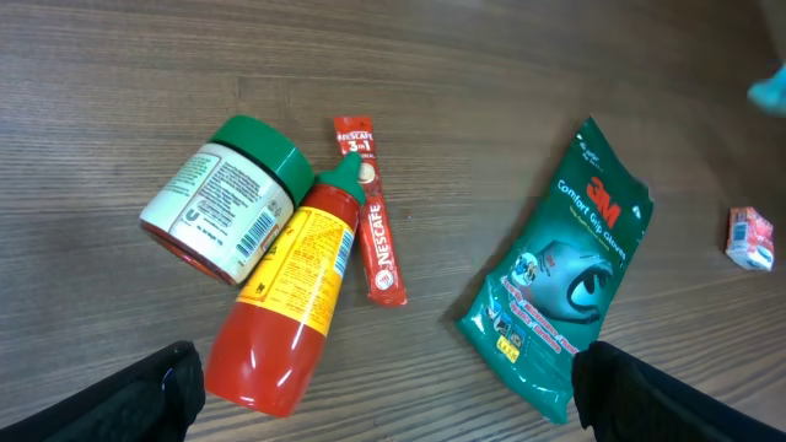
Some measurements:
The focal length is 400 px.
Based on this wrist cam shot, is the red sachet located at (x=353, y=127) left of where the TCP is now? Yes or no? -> yes
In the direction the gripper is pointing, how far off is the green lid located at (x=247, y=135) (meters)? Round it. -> approximately 0.15m
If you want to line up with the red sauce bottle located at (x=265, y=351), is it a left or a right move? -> left
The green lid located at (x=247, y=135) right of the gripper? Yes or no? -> no
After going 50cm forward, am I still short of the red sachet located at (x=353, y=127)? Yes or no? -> no
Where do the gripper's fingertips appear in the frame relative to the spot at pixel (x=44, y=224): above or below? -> below
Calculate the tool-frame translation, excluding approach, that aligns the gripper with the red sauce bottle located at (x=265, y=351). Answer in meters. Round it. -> left 0.07m, then down 0.08m
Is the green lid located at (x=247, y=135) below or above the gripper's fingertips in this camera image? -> above
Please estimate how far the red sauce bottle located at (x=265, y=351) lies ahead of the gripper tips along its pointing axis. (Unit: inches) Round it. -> approximately 3in
